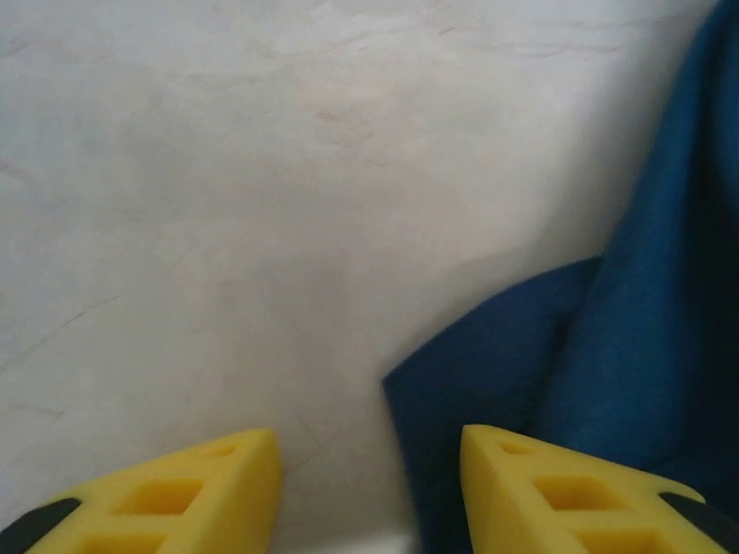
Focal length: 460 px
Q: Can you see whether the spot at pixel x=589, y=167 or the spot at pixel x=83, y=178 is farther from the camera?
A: The spot at pixel x=589, y=167.
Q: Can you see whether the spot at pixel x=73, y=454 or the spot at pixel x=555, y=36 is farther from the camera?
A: The spot at pixel x=555, y=36.
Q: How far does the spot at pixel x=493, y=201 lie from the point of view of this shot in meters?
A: 0.105 metres.
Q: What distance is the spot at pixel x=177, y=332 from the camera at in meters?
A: 0.090 metres.
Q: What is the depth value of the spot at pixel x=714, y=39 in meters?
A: 0.105 metres.
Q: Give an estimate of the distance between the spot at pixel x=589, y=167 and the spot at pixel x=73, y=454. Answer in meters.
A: 0.128 metres.
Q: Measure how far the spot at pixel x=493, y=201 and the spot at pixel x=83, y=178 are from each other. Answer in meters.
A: 0.087 metres.
